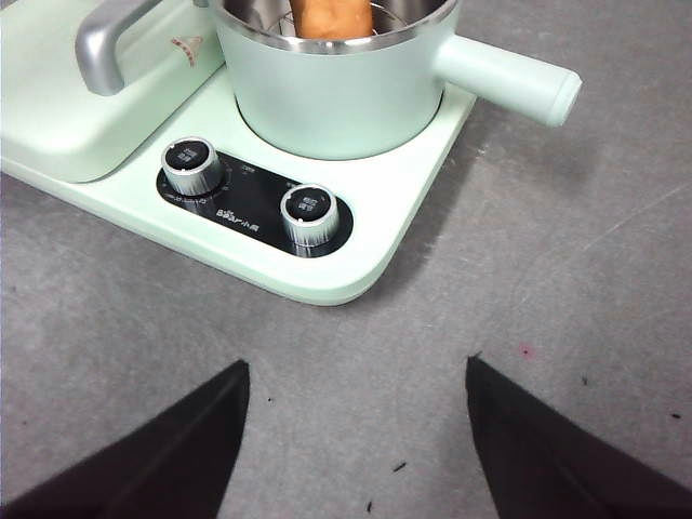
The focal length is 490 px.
> the move, not forward, that aims the claw at the steamer seen at <336, 91>?
11 mm left; 60 mm up
> the move, not forward, that aims the claw at the orange-brown potato seen at <332, 16>?
14 mm left; 100 mm up
> fingertips to the orange-brown potato seen at <332, 16>, forward component along the tool axis only?
217 mm
> Determine the axial distance between the fingertips and the steamer seen at <336, 91>.
191 mm
